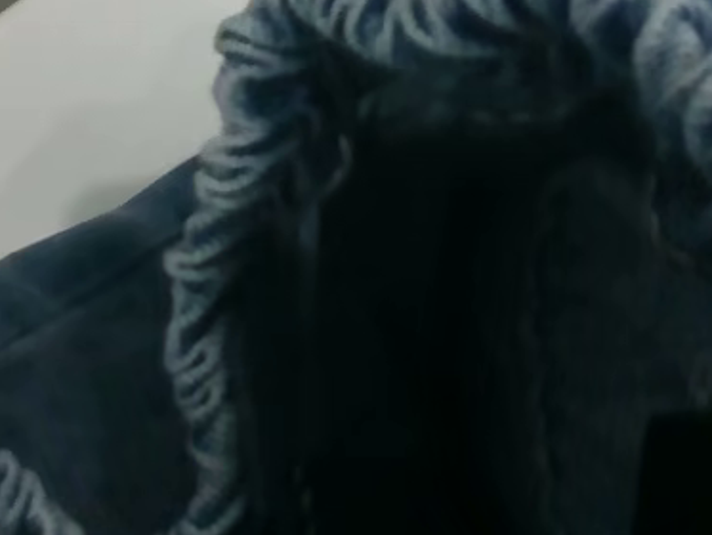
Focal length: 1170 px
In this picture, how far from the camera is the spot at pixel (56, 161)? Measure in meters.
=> Roughly 0.350 m from the viewpoint.
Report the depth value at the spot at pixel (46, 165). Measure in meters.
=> 0.349 m or so.
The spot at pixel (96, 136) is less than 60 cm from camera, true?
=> Yep
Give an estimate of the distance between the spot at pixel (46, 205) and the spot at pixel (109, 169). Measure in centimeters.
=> Around 2.2 cm, point to point.
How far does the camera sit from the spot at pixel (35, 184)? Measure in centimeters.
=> It's about 34.7 cm away.
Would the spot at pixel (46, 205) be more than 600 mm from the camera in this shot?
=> Nope
